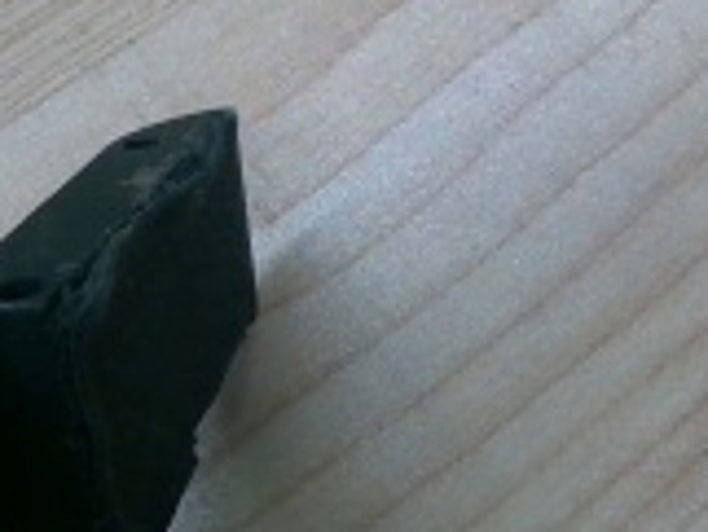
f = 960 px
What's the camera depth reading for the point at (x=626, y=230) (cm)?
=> 10.2
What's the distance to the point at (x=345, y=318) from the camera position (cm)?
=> 10.4
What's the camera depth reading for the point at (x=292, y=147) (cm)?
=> 11.2
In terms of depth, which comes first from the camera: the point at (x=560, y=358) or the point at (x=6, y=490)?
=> point at (x=6, y=490)
